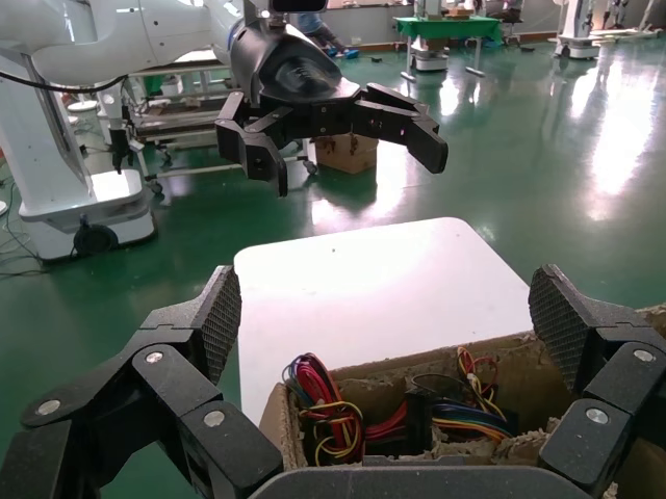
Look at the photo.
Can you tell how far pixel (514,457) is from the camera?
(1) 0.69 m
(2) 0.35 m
2
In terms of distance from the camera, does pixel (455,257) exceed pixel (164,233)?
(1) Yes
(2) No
2
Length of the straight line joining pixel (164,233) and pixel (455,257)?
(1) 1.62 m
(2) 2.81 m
1
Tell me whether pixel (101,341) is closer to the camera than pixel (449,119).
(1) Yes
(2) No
1
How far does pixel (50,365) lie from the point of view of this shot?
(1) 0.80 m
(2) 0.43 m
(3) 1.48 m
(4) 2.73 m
3
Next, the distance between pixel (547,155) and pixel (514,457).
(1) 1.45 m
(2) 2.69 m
2
